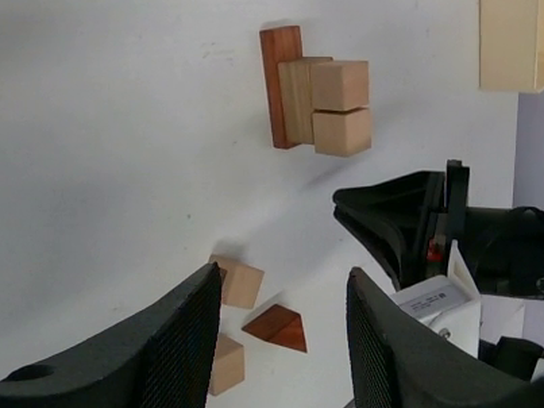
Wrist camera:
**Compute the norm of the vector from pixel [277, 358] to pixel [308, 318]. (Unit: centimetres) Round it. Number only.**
5

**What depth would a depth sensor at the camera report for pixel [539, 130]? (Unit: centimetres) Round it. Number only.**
79

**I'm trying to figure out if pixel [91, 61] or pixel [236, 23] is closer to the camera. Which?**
pixel [91, 61]

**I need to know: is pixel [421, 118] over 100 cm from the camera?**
No

